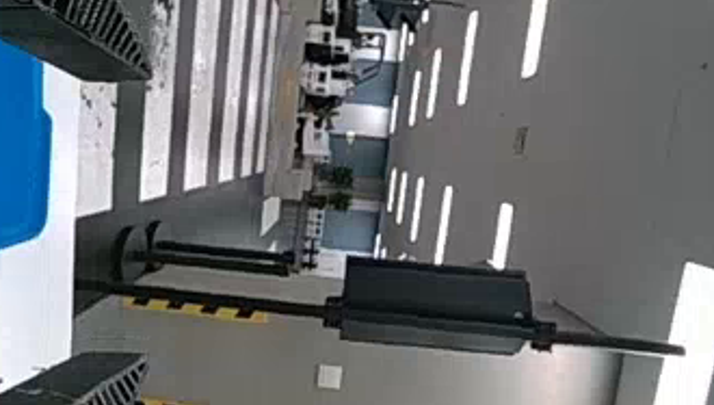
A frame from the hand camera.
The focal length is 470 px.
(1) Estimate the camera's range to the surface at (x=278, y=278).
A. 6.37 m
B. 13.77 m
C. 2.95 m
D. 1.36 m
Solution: C
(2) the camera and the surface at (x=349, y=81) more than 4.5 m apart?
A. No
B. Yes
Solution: B
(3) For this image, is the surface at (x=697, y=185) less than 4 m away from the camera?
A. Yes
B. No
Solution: A
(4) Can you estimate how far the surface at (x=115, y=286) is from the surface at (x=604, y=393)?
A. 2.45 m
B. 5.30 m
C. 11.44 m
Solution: A
